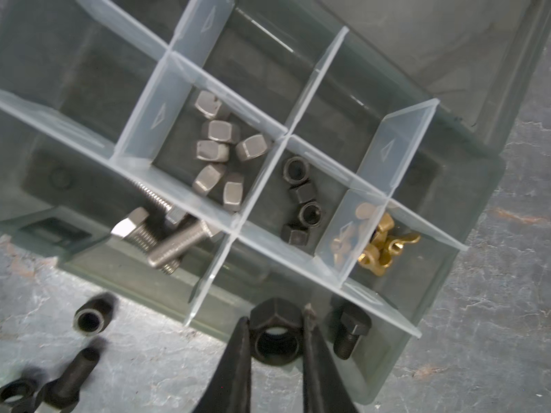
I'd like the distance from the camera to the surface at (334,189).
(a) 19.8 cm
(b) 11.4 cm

a

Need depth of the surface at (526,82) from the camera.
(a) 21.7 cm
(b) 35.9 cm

a

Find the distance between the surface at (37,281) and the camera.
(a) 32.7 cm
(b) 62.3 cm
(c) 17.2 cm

c

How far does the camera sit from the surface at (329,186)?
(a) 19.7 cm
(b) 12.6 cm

a

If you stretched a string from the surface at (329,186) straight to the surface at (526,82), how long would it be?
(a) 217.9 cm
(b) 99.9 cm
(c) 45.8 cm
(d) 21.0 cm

d

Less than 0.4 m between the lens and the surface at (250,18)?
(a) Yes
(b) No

a

